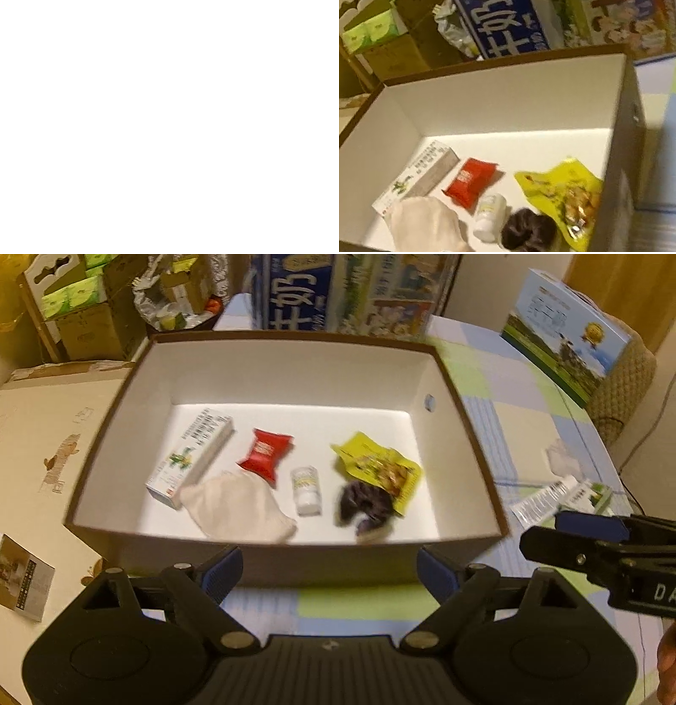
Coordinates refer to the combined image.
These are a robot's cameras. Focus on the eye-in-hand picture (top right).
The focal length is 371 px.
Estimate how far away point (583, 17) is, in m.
0.438
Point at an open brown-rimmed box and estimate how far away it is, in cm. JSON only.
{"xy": [509, 99], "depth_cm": 44.0}
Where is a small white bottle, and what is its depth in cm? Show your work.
Location: (491, 217)
Opposite edges: (481, 241), (499, 194)
Span in pixels = √((499 − 481)² + (241 − 194)²) = 50 px
Actual span ≈ 5.4 cm
Depth = focal length × actual span ÷ span in pixels = 371 × 5.4 ÷ 50 = 40.1 cm
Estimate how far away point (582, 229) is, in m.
0.343
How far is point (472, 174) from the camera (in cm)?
42.7
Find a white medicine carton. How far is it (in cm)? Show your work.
Location: (421, 176)
Opposite edges: (381, 215), (449, 147)
Span in pixels = √((449 − 381)² + (215 − 147)²) = 96 px
Actual span ≈ 12.4 cm
Depth = focal length × actual span ÷ span in pixels = 371 × 12.4 ÷ 96 = 47.9 cm
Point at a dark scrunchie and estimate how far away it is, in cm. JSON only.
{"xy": [529, 233], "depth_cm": 33.8}
